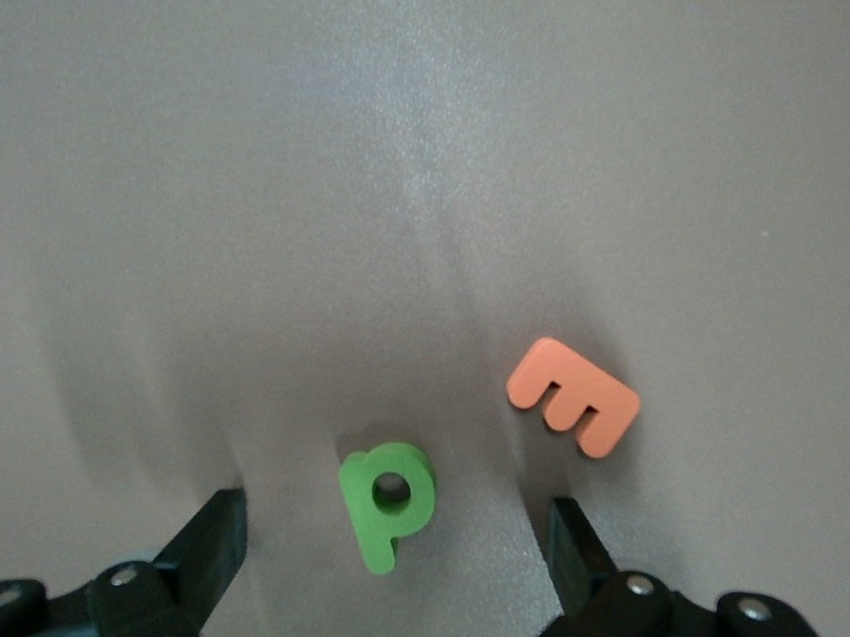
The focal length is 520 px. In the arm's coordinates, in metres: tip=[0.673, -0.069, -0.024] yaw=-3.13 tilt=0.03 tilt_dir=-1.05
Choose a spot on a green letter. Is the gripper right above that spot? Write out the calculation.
Green letter: at (387, 500)
Where the gripper would land: (396, 518)
Offset right in the picture ≈ -0.001 m
Offset up in the picture ≈ 0.014 m
Picture right, in the arm's axes = (cos(yaw), sin(yaw)) = (cos(-3.13), sin(-3.13)) = (-1.000, -0.012)
Picture up, in the arm's axes = (-sin(yaw), cos(yaw)) = (0.012, -1.000)
Move = offset right × picture right + offset up × picture up = -0.001 × (-1.000, -0.012) + 0.014 × (0.012, -1.000) = (0.001, -0.014) m
New position = tip + move = (0.673, -0.069) + (0.001, -0.014) = (0.674, -0.083) m
Length of the move = √(0.001² + (-0.014)²) = 0.014 m
Lined up (within 0.02 m)? 0.014 < 0.02, so yes
